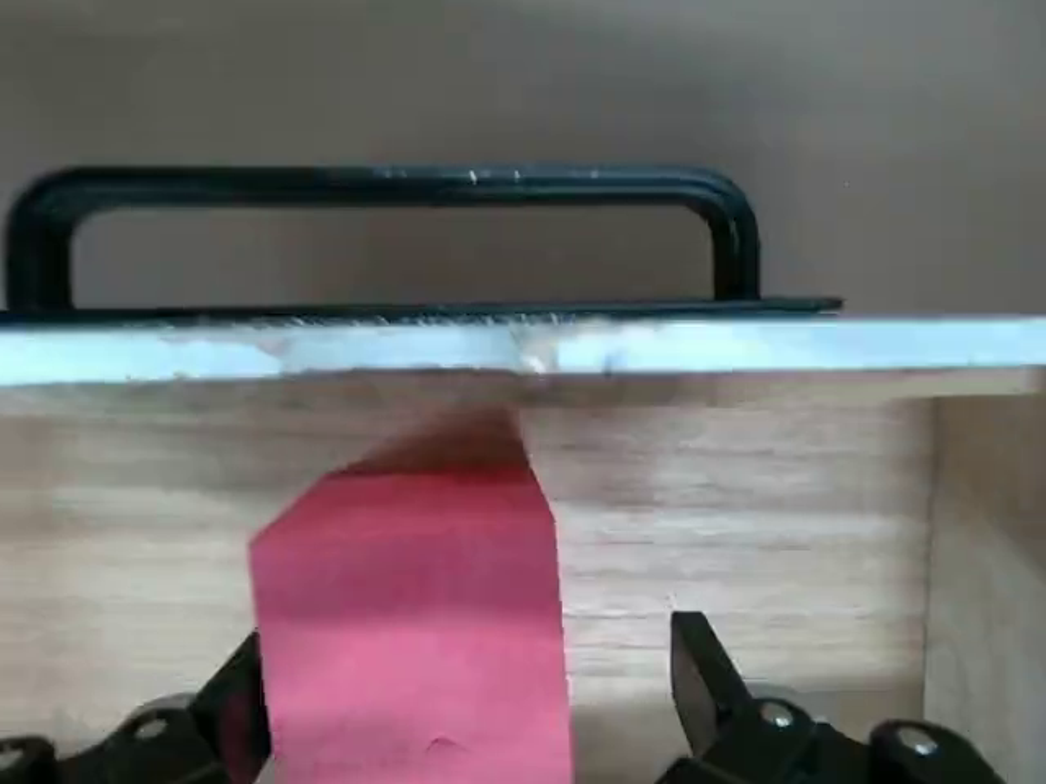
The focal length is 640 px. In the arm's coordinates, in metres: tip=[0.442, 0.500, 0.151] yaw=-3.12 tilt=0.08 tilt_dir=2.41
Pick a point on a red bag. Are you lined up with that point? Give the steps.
Red bag: pixel (411, 613)
Going straight down, the gripper lands at: (490, 616)
Error right in the image ≈ -0.015 m
Error up in the image ≈ 0.022 m
Image right, in the arm's axes = (cos(yaw), sin(yaw)) = (cos(-3.12), sin(-3.12)) = (-1.000, -0.022)
Image up, in the arm's axes = (-sin(yaw), cos(yaw)) = (0.022, -1.000)
Move = error right × image right + error up × image up = -0.015 × (-1.000, -0.022) + 0.022 × (0.022, -1.000) = (0.015, -0.022) m
New position = tip + move = (0.442, 0.500) + (0.015, -0.022) = (0.457, 0.478) m
Length of the move = √(0.015² + (-0.022)²) = 0.027 m
Lined up (within 0.02 m)? 0.027 ≥ 0.02, so no
